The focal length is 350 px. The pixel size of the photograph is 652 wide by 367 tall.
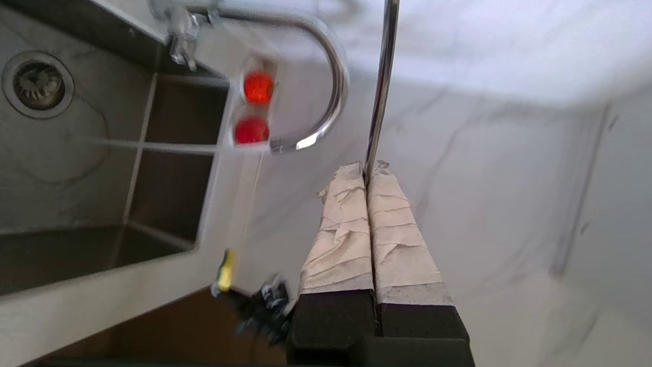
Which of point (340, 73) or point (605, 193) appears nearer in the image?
point (340, 73)

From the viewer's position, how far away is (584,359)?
2.329 ft

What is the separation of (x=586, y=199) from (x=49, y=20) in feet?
3.397

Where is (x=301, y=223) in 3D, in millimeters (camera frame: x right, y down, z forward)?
(-62, 103, 898)

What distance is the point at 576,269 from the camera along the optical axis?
0.650 metres

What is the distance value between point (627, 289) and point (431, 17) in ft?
1.774

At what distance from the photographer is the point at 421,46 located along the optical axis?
2.125ft

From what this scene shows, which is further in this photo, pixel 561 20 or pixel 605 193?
pixel 605 193

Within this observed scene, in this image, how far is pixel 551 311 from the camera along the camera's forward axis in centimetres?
73.1

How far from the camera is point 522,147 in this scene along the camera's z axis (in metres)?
0.766

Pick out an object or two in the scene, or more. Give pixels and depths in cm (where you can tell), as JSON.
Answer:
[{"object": "sink", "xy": [52, 171], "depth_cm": 69.7}, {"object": "thin silver spoon", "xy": [383, 74]}]

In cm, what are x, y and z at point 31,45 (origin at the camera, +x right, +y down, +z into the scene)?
(-53.2, -24.8, 62.7)

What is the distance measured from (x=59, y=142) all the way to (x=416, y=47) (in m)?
0.736

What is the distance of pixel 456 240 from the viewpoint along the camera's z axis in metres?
0.791

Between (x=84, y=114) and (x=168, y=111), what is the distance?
0.184m

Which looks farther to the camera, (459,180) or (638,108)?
(459,180)

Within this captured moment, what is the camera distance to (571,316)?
72.0 centimetres

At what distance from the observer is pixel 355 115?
877 millimetres
